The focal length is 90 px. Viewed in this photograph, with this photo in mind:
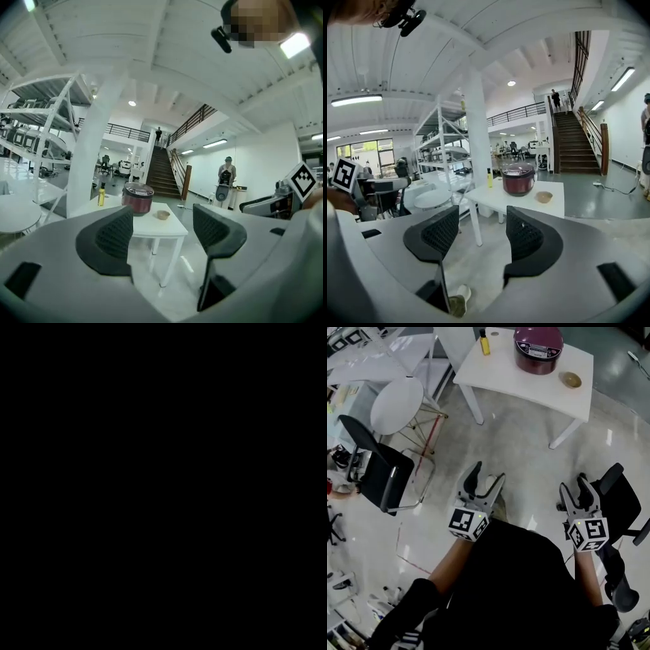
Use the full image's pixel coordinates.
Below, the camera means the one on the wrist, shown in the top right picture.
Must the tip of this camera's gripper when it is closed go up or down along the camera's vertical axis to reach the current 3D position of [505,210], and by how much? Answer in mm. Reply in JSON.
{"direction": "down", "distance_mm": 276}

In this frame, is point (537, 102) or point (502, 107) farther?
point (502, 107)

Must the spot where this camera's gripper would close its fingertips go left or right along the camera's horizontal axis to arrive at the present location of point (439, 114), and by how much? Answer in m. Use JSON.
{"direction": "left", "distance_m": 0.634}

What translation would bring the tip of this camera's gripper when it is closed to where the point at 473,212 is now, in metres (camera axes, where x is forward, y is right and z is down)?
(0.792, -0.129, 0.468)

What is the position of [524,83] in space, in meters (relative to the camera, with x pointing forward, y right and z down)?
(5.615, 2.753, -5.707)

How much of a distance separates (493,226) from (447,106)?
1.945m

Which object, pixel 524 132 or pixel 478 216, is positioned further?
pixel 524 132

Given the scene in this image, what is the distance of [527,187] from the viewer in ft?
2.250

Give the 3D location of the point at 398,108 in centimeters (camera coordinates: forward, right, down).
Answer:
(209.5, -289.8, -173.5)

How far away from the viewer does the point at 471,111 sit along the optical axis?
1.340 m

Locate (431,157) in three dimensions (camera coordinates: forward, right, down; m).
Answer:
(2.070, -1.378, -0.098)

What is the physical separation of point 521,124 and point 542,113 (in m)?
1.628

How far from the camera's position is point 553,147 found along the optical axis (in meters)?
2.374

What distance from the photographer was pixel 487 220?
1.436 metres

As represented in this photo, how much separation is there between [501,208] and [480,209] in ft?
3.698

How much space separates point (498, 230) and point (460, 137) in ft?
5.345

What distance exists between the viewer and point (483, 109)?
4.638 feet

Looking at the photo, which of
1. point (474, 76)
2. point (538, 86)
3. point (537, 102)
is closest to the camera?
point (474, 76)

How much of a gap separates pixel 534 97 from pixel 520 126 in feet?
7.834

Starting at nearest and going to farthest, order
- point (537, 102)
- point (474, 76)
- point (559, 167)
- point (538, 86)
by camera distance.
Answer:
point (474, 76), point (559, 167), point (538, 86), point (537, 102)

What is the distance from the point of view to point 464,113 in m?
1.578

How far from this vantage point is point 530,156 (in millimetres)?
5843

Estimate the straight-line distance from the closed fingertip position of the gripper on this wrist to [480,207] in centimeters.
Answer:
165.0

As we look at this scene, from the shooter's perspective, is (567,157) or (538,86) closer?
(567,157)

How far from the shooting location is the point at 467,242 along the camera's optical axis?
1.036 meters

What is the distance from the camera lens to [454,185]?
1506 millimetres

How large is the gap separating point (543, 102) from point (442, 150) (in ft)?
23.180
